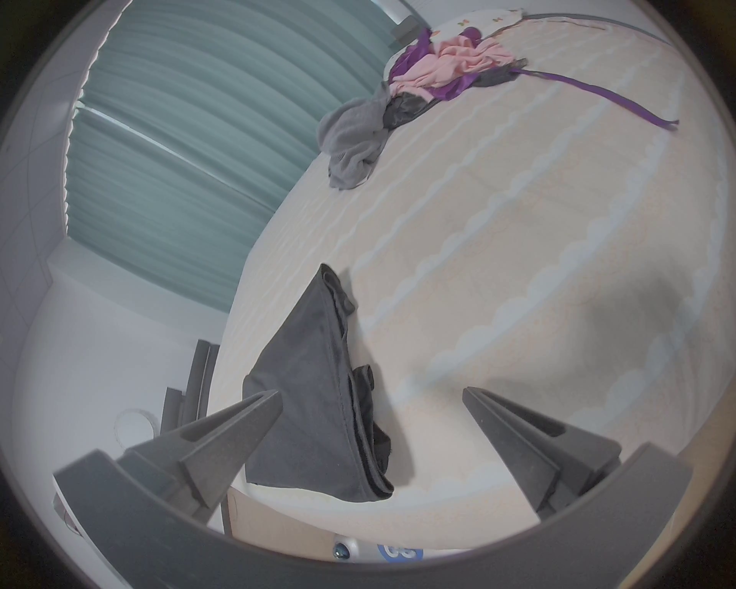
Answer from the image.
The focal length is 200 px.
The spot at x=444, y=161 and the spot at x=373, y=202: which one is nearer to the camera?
the spot at x=444, y=161
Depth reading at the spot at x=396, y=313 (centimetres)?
17.3 cm
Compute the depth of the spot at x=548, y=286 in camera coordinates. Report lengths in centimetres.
9.4 cm
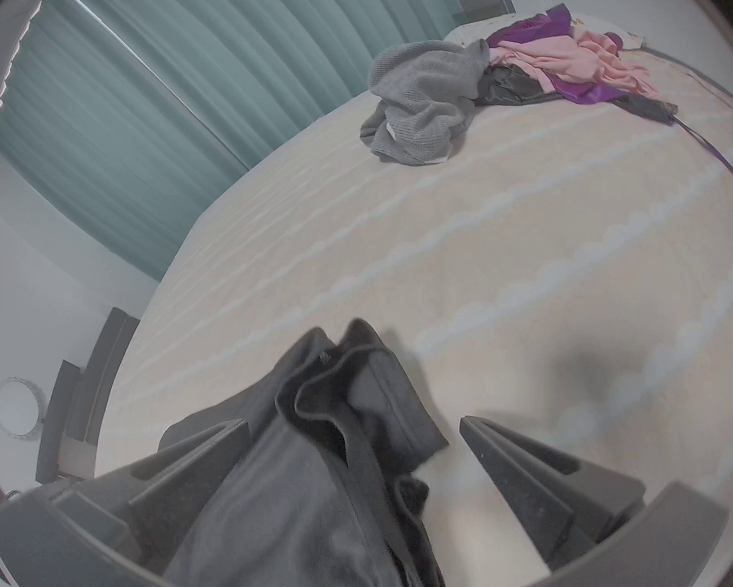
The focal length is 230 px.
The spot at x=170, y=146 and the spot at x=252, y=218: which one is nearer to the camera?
the spot at x=252, y=218
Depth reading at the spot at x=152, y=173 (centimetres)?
114.8 cm
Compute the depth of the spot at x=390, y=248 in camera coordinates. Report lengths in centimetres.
19.5 cm
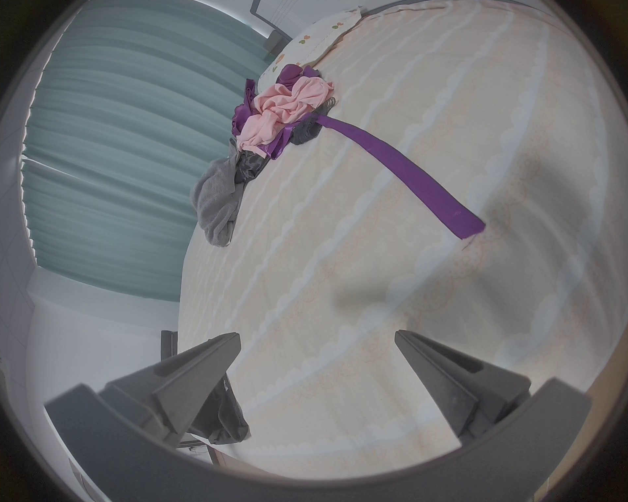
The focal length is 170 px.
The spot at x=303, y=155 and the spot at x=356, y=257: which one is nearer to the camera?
the spot at x=356, y=257
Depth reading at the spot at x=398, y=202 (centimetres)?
12.4 cm
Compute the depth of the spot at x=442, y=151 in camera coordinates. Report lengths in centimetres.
10.1 cm
